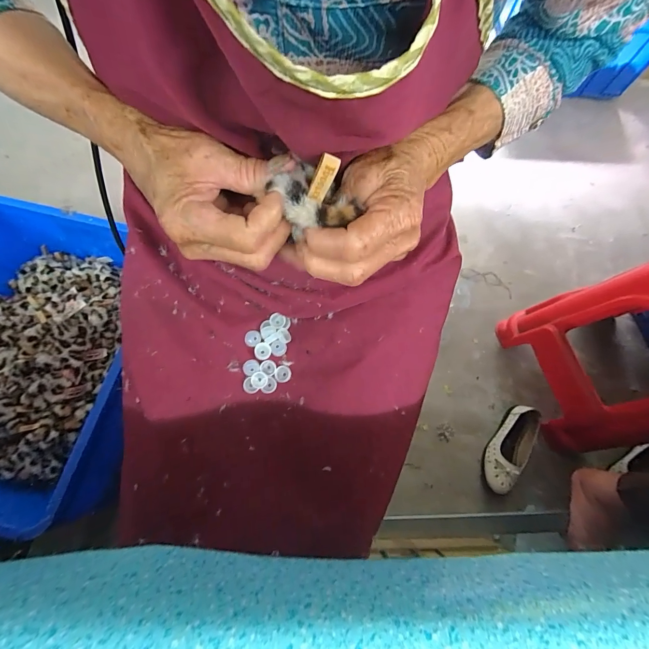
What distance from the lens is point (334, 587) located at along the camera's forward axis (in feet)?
0.48

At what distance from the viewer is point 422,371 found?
1.144 feet

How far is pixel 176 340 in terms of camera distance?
0.31 meters

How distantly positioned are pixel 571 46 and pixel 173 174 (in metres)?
0.28

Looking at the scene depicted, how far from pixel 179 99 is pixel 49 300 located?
779mm

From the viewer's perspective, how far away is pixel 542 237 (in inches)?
43.90

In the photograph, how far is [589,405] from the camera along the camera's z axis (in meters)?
0.75

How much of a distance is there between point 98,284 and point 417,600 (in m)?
0.92

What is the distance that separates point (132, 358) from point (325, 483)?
0.21m

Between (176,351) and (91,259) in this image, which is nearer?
(176,351)

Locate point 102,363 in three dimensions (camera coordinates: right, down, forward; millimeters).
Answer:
(-504, 89, 745)

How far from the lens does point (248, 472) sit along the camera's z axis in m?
0.32

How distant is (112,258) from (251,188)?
82.2 cm

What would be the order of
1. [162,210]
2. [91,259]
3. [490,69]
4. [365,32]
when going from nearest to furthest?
[365,32] < [162,210] < [490,69] < [91,259]

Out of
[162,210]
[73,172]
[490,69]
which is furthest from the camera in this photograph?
[73,172]

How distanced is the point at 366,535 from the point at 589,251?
1.22 meters

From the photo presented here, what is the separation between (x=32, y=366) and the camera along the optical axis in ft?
2.18

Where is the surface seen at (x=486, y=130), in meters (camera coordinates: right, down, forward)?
(0.124, -0.149, 0.251)

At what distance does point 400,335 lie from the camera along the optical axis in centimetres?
32.2

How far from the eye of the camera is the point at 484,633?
0.13 meters

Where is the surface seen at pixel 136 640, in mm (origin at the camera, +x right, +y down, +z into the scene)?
(-72, 121, 126)

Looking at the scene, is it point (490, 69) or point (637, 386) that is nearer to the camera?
point (490, 69)

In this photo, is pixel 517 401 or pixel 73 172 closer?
pixel 517 401
